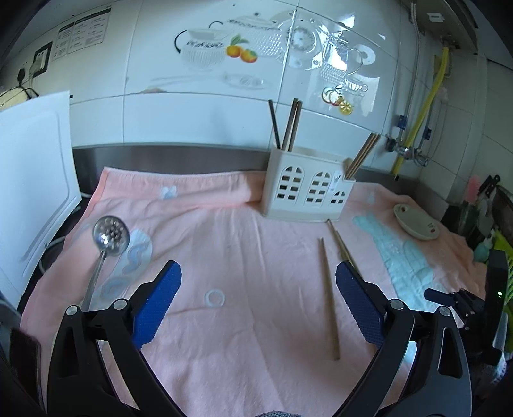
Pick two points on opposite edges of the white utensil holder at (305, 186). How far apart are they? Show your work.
Actual size: about 15.3 cm
Opposite edges: (302, 220), (315, 150)
Size in the image = sqrt((315 - 302)^2 + (220 - 150)^2) = 71 px
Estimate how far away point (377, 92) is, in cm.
39.5
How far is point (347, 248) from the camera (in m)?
0.36
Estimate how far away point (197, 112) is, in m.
0.35
